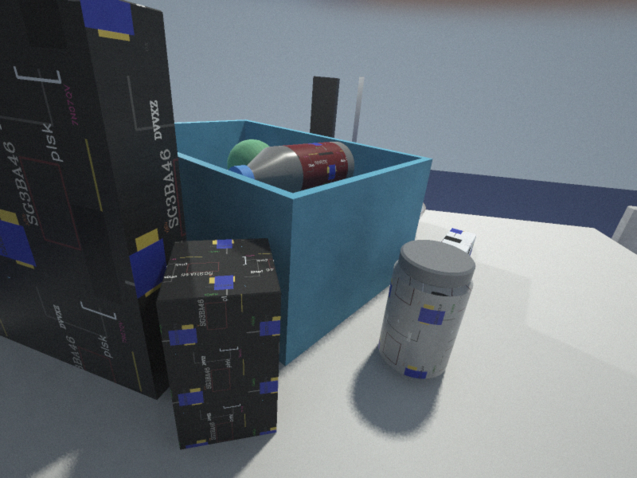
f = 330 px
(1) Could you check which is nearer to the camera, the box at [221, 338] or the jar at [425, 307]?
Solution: box
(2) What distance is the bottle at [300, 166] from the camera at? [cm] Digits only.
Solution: 37.1
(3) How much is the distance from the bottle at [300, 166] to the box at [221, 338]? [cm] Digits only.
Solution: 22.1
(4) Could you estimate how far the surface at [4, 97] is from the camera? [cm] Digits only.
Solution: 20.1
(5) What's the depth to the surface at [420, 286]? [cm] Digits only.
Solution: 27.9
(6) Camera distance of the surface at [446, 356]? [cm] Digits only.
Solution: 31.0
